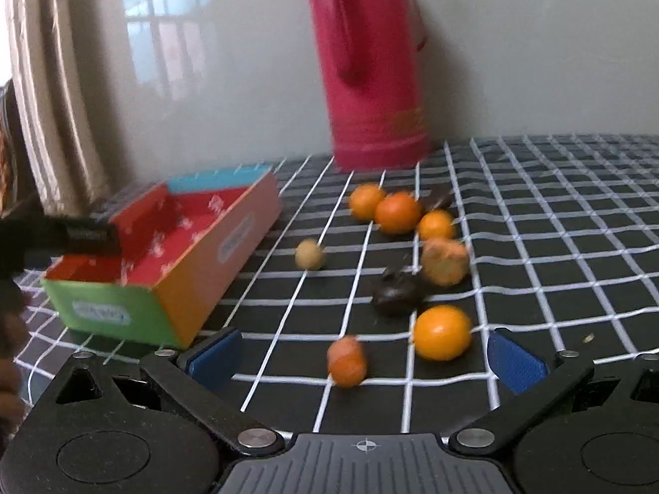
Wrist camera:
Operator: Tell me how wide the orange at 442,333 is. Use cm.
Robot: 3.3
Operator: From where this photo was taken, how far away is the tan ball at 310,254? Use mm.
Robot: 302
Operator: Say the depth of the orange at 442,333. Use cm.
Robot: 19.3
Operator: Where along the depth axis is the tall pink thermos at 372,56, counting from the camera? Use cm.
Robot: 43.6
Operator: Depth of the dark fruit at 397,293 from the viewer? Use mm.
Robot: 243
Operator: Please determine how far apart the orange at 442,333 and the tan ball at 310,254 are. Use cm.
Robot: 14.4
